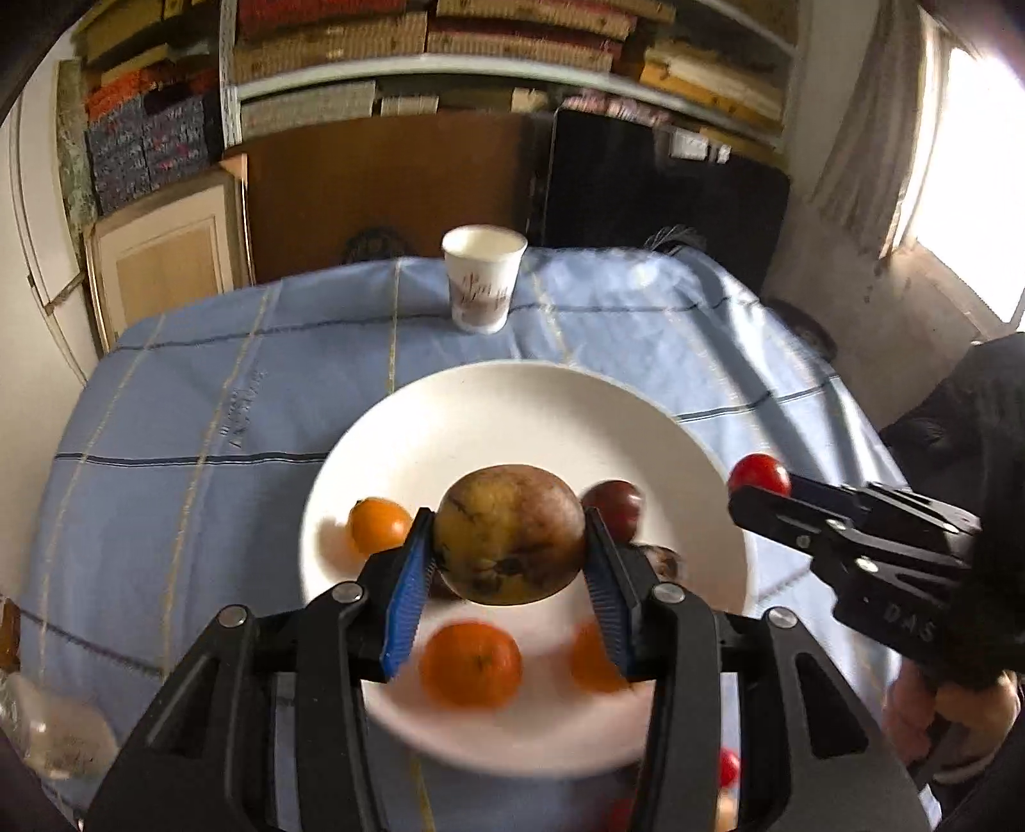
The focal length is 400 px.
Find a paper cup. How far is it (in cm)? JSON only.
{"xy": [475, 261], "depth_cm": 30.2}
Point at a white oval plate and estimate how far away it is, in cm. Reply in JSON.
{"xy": [578, 425], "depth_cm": 28.0}
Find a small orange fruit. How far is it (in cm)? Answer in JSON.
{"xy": [471, 662], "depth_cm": 13.9}
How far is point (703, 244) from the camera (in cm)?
114.3
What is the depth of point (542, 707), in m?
0.16
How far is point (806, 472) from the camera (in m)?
0.27
